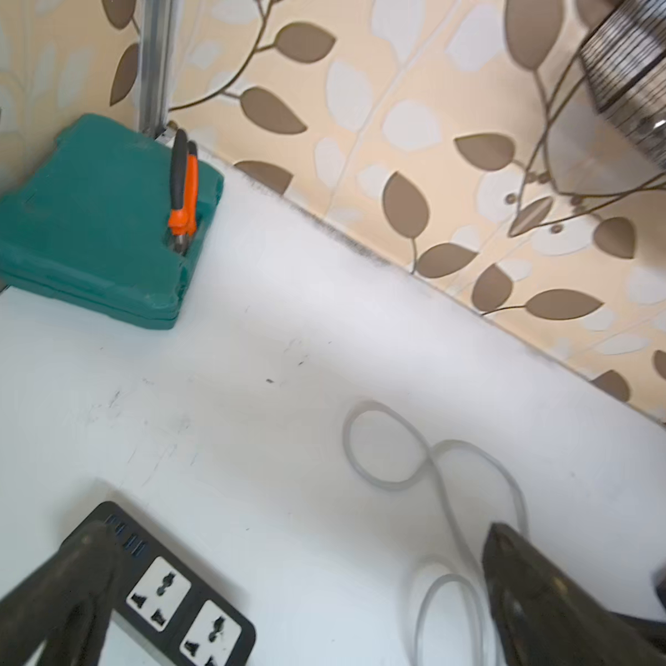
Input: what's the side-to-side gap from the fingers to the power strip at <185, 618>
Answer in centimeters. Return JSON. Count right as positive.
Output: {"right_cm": -8.7}
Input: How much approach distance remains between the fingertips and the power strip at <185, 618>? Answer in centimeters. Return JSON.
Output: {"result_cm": 9.8}
